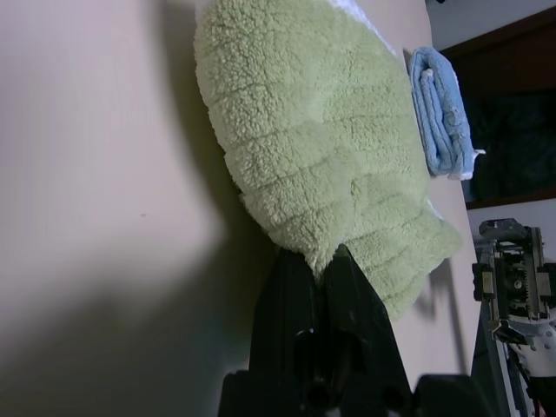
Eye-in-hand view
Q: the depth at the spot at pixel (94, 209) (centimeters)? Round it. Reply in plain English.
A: About 9 cm.
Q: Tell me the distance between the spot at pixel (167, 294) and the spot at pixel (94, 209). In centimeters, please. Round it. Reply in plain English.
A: Straight line: 3 cm.
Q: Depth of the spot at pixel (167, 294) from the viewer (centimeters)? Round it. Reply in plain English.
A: It's about 10 cm away.
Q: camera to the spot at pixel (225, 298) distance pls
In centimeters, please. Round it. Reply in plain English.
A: About 12 cm.
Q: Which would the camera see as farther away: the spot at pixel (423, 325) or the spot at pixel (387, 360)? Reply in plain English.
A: The spot at pixel (423, 325) lies farther out.
